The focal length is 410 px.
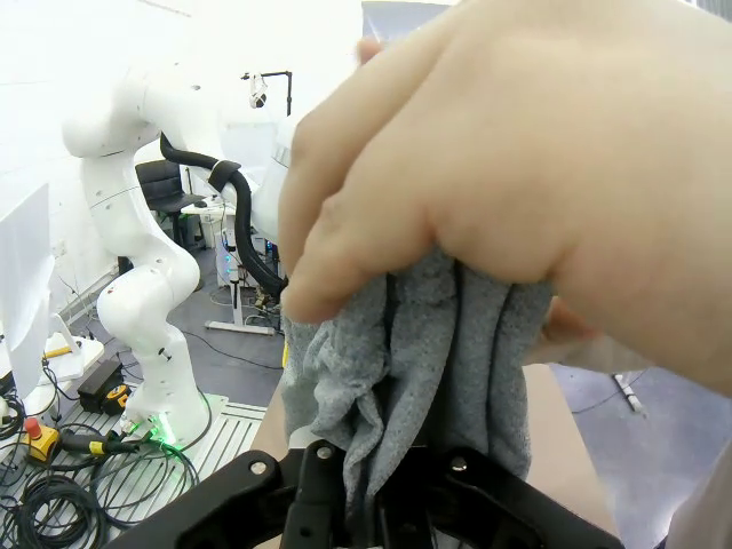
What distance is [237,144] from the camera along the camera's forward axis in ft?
8.269

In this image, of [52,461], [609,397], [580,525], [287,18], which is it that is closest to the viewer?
[580,525]

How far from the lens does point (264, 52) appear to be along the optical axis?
354.7 cm

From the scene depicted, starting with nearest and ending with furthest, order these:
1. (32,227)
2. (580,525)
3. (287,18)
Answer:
(580,525)
(32,227)
(287,18)

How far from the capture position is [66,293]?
254.5 centimetres

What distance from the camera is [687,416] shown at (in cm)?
184.3

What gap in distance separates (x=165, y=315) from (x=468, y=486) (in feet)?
2.432

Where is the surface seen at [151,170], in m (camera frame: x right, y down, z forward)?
(-1.686, -0.931, 2.869)

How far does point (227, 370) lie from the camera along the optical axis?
2284 millimetres

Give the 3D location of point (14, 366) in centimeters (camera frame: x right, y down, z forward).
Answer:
(-68.0, 14.9, 58.2)

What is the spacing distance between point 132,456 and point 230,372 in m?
1.555

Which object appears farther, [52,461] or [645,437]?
[645,437]

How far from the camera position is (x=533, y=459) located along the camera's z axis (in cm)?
63.2

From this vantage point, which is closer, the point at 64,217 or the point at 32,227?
the point at 32,227

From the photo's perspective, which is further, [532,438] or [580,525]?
[532,438]

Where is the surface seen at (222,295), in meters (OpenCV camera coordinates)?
(-1.137, 0.049, 3.152)

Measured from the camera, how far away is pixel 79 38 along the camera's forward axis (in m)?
2.010

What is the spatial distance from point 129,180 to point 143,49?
124.79 inches

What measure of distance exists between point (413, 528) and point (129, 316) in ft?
2.205

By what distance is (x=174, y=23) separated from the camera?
305.7 centimetres

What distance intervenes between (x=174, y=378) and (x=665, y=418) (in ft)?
7.994

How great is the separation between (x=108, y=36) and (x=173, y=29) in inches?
37.57

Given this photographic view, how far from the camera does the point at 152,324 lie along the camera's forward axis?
67.0cm
